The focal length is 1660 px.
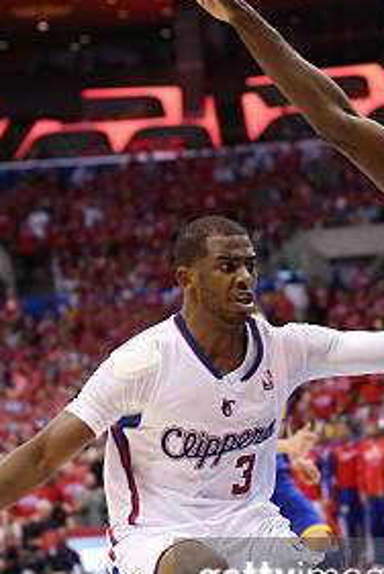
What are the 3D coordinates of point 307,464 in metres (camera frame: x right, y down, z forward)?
(0.65, 1.00, 9.27)

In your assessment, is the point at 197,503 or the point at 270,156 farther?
the point at 270,156

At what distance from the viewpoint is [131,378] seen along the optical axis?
5.12 meters

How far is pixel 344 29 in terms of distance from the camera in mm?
41311

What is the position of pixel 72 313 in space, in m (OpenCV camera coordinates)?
(-2.18, 0.49, 30.51)

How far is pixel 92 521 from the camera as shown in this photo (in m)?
20.5

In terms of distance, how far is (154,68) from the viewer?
41.6 metres

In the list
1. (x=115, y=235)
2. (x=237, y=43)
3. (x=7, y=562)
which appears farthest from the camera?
(x=237, y=43)

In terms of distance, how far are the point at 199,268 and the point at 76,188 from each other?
31.8 meters

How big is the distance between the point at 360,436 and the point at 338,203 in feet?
49.9

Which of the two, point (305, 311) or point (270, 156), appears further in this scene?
point (270, 156)

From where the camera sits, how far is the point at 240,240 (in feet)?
17.1

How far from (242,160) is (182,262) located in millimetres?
31730

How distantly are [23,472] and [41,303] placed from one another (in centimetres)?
2810

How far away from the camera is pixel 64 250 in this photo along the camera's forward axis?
34.6 m

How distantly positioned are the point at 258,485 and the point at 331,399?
1695 centimetres

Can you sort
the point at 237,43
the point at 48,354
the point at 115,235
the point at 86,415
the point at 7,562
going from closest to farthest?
1. the point at 86,415
2. the point at 7,562
3. the point at 48,354
4. the point at 115,235
5. the point at 237,43

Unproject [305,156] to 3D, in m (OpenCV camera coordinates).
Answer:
(2.50, -2.88, 36.77)

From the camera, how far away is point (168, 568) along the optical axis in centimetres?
495

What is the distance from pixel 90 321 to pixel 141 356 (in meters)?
25.1

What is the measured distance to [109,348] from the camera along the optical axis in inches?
1130

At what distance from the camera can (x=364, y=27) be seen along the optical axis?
41.3 m

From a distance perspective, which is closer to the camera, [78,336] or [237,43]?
[78,336]
